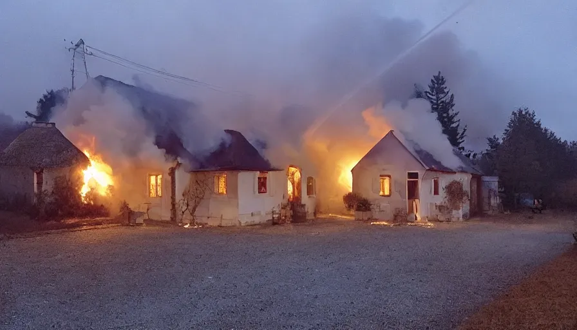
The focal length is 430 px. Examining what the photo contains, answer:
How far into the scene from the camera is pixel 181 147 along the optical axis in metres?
21.8

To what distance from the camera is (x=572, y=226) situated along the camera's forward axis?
62.6 feet

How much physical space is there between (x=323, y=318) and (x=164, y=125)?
18.8 m

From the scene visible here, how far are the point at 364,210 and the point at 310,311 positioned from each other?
645 inches

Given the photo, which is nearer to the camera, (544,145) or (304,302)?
(304,302)

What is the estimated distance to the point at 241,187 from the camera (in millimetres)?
19719

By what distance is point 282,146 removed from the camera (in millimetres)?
23391

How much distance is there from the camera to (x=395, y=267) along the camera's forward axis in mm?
10602

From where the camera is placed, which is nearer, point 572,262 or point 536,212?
point 572,262

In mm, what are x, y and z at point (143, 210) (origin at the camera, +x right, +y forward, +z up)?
(-7263, 21641, -2281)

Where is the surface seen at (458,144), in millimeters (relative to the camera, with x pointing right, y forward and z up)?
(19325, 48875, 2374)

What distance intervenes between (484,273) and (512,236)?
7555 millimetres

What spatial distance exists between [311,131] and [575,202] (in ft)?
59.1

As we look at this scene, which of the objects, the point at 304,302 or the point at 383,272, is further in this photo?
the point at 383,272

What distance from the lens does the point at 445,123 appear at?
4875 centimetres

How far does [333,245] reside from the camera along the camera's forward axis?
13.9m

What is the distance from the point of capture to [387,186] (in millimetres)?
23203

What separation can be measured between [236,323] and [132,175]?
55.5 ft

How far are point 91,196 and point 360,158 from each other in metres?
15.2

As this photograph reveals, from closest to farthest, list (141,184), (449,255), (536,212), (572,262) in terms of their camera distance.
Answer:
(572,262)
(449,255)
(141,184)
(536,212)

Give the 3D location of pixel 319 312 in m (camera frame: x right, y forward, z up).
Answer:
(0.51, 7.05, -2.41)

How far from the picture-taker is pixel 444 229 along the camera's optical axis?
18719 mm

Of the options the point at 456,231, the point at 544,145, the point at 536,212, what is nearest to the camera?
the point at 456,231
